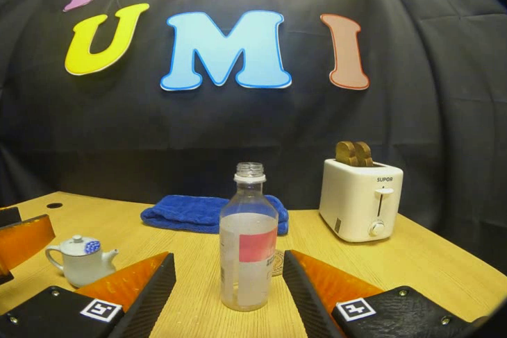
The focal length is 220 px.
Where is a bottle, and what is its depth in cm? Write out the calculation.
Pixel: (247, 218)
Endpoints: (220, 236), (276, 236)
Span in the image = 276 - 220 = 56 px
Real span ~ 5.1 cm
Distance from the camera = focal length * real span / span in the image = 220 * 5.1 / 56 = 20.0 cm
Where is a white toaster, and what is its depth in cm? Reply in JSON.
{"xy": [362, 188], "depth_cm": 33.3}
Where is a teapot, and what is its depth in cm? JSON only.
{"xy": [87, 266], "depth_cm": 19.5}
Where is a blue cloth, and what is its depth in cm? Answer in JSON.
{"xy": [183, 212], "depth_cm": 47.1}
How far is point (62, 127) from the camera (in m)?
0.58
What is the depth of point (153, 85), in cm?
55.2
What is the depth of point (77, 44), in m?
0.53
